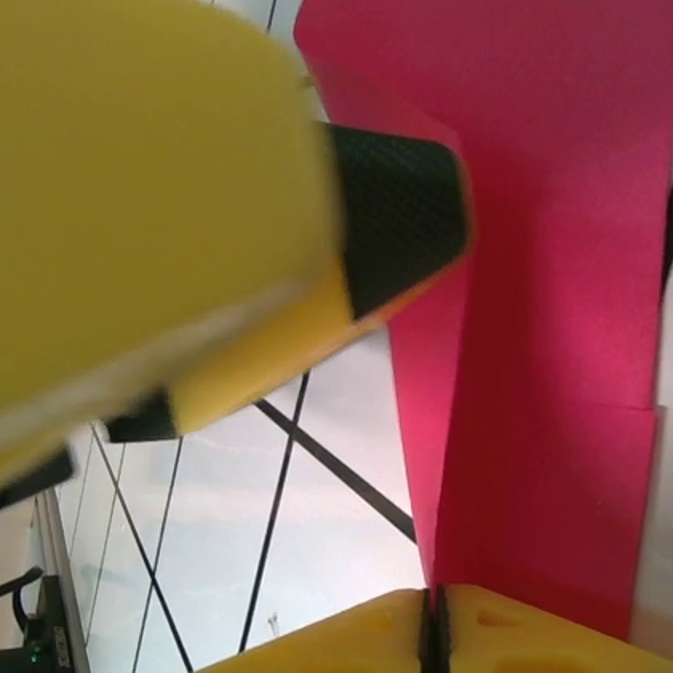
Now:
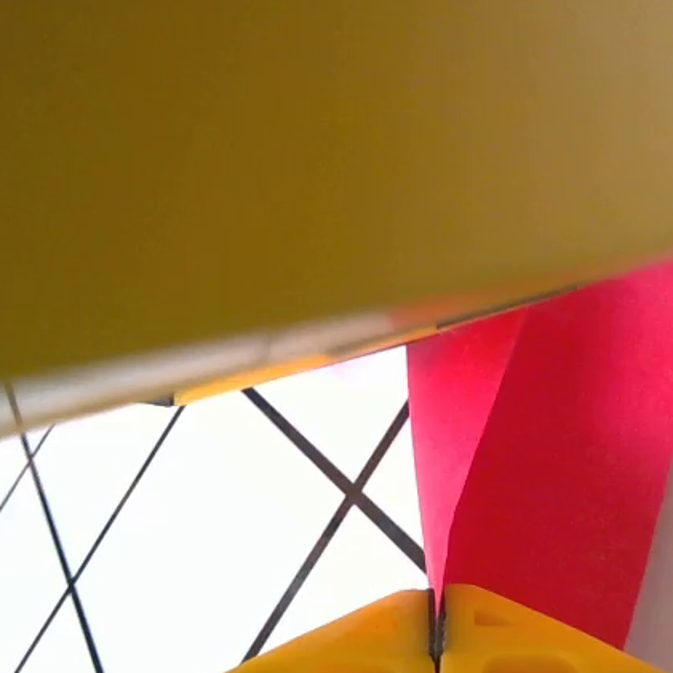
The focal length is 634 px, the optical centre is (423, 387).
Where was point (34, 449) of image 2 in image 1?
[117, 478]
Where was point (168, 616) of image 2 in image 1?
[206, 580]
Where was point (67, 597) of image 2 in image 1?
[152, 588]
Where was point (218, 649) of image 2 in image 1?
[236, 596]
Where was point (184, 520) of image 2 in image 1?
[203, 497]
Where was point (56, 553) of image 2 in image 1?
[141, 556]
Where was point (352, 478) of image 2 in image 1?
[291, 418]
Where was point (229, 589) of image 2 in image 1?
[236, 543]
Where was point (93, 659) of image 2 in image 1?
[174, 632]
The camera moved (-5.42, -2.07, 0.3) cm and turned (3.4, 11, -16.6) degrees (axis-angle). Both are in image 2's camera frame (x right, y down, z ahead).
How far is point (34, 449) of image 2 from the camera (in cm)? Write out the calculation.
Match in image 1: (117, 478)
Lens distortion: small
With the camera's turn undone = (117, 478) rotated by (-3.4, -11, 16.6) degrees = (-74, 407)
Parallax in x = -74 − 34 = -108 px
Pixels from centre = -74 − 423 = -497 px
Depth = (focal length × move right − pixels from centre × move ahead) ÷ parallax = (634 × (-5.42) − (-497) × 0.3) ÷ (-108) = (-3436.28 − (-149.1)) ÷ (-108) = -3287.18 ÷ (-108) = 30.4 cm
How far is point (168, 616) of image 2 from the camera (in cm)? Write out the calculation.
Match in image 1: (206, 580)
Lens distortion: small
With the camera's turn undone = (206, 580) rotated by (-3.4, -11, 16.6) degrees = (-5, 545)
Parallax in x = -5 − 168 = -173 px
Pixels from centre = -5 − 423 = -428 px
Depth = (focal length × move right − pixels from centre × move ahead) ÷ parallax = (634 × (-5.42) − (-428) × 0.3) ÷ (-173) = (-3436.28 − (-128.4)) ÷ (-173) = -3307.88 ÷ (-173) = 19.1 cm
